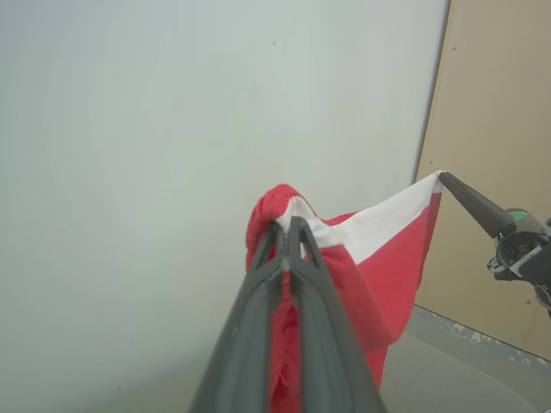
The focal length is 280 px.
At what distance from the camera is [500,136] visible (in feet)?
3.40

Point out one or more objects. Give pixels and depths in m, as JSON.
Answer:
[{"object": "tan panel", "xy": [522, 114], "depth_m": 0.987}]

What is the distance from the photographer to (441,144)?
1.14 meters

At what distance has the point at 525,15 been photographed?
0.95m

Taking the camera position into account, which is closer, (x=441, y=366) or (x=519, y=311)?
(x=441, y=366)

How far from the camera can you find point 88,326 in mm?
475

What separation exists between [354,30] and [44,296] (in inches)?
40.65

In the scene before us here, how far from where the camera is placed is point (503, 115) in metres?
1.02

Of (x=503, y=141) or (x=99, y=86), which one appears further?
(x=503, y=141)

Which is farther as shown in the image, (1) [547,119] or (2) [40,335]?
(1) [547,119]

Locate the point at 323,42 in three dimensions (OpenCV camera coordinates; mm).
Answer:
(140, -468, 808)

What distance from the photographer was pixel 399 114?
118.0 cm

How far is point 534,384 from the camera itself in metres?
0.90

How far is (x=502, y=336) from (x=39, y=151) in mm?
1589

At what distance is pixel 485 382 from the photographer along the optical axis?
1.789 feet

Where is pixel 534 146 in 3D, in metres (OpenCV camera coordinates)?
(0.953, -0.222, 0.974)

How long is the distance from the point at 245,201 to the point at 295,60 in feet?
1.29

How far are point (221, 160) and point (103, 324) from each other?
0.39m
